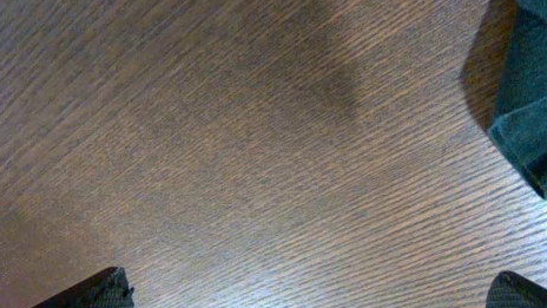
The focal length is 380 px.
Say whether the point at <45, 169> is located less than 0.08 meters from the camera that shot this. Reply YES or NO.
NO.
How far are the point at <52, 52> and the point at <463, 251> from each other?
190 millimeters.
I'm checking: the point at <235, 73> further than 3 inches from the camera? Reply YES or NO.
YES.
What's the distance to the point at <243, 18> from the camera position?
138 millimeters.
